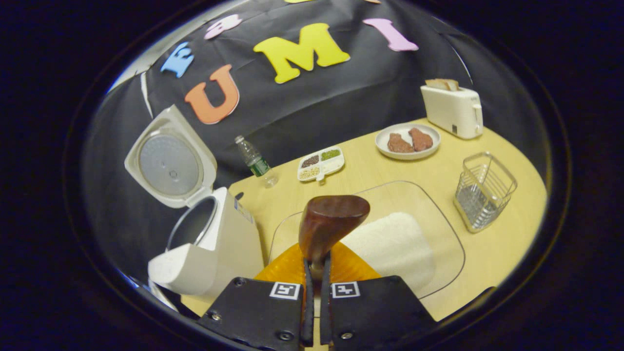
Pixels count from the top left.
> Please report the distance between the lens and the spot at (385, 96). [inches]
22in
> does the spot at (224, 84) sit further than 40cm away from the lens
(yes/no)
yes
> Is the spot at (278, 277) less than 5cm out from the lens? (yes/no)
no
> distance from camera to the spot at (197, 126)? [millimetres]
613mm
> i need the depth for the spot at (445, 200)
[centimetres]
22cm
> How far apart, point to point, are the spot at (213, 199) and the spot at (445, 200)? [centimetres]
46cm
